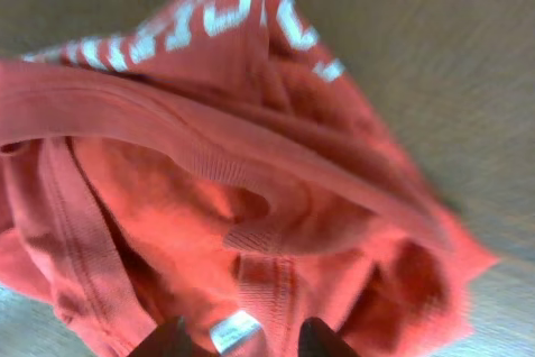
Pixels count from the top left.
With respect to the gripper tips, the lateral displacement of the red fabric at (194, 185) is 2 cm to the left.
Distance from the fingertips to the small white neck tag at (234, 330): 8 cm.
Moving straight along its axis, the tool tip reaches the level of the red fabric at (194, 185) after 7 cm.
